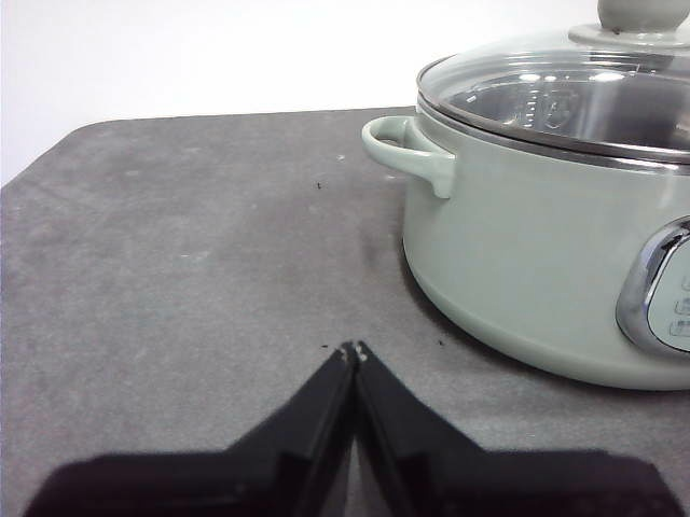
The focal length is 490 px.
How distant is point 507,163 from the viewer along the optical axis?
227mm

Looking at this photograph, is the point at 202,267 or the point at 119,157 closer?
the point at 202,267

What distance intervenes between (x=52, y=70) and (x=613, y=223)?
2.494 ft

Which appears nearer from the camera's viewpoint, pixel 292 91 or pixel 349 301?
pixel 349 301

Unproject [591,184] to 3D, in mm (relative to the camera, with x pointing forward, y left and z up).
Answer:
(207, -100, 31)

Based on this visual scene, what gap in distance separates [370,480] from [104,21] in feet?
2.473

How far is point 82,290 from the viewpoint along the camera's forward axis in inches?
14.48

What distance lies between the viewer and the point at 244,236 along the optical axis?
429 millimetres

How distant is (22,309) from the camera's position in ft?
1.146

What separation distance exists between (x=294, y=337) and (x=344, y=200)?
19.8 centimetres

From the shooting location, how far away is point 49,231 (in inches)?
17.59

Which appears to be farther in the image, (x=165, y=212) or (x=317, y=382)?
(x=165, y=212)

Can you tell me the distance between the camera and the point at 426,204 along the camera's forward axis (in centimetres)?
28.7

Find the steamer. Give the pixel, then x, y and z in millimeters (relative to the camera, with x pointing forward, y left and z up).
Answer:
[540, 260], at (236, -90, -1)

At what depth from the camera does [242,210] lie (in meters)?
0.470

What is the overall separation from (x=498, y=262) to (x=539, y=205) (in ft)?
0.131

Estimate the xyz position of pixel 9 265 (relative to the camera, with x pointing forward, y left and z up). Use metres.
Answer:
(0.398, 0.279, -0.005)

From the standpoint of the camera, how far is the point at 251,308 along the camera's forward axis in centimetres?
34.4
